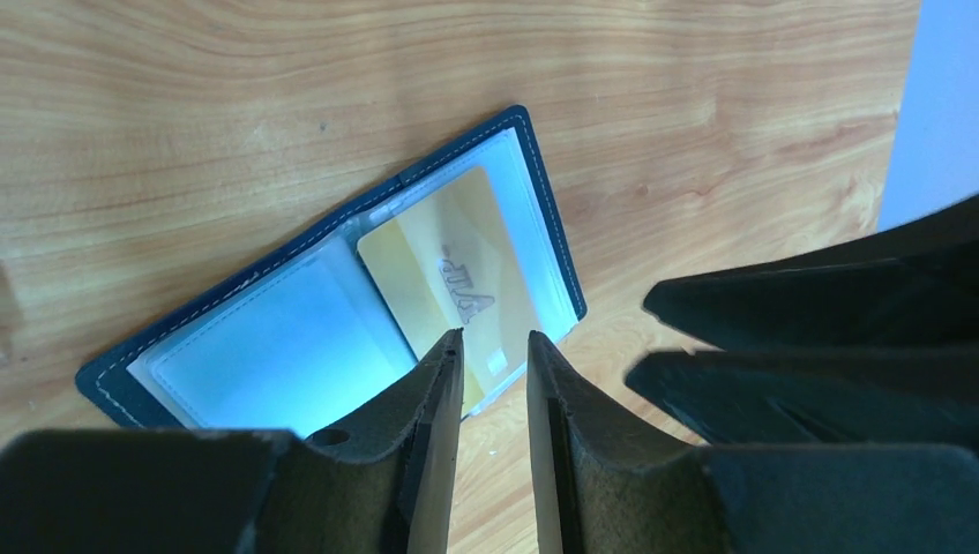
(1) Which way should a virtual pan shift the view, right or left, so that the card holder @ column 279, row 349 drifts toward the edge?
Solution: right
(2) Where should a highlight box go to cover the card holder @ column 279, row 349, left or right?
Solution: left
